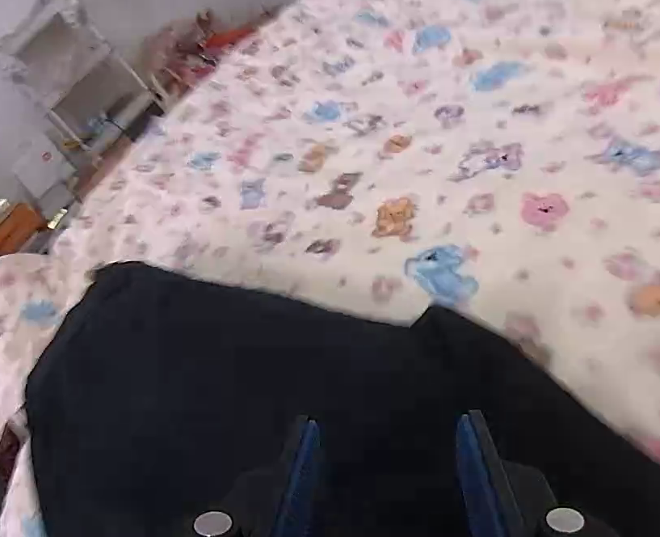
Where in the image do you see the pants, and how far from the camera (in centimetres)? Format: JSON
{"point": [243, 376], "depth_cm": 24.6}
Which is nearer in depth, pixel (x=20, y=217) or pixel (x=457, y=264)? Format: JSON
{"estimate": "pixel (x=457, y=264)"}
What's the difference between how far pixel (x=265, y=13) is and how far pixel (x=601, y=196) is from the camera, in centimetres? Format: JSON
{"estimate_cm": 217.5}
